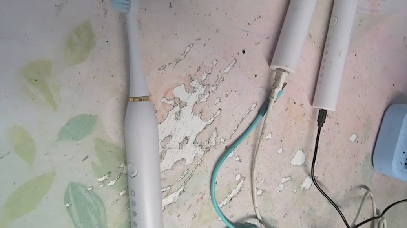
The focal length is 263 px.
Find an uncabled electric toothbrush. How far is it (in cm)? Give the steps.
Pixel: (142, 190)
Edge pixels: (124, 126), (157, 123)
Size in the image = sqrt((157 - 124)^2 + (126 - 123)^2) = 33 px
Actual size: about 2.3 cm
Depth = focal length * actual size / size in the image = 263 * 2.3 / 33 = 18.3 cm
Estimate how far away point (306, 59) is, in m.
0.28
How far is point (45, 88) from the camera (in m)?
0.17
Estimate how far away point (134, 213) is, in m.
0.20
